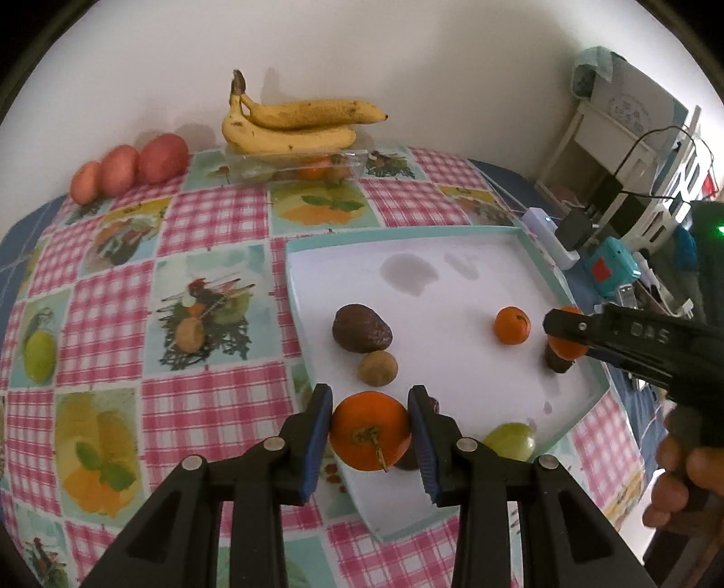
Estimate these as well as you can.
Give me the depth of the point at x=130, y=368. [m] 0.156 m
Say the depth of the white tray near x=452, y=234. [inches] 10.6 in
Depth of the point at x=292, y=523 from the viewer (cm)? 13.5 cm
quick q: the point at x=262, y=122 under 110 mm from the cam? no
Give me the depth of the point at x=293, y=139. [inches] 9.8 in
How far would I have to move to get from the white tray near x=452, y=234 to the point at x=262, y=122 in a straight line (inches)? 10.0 in
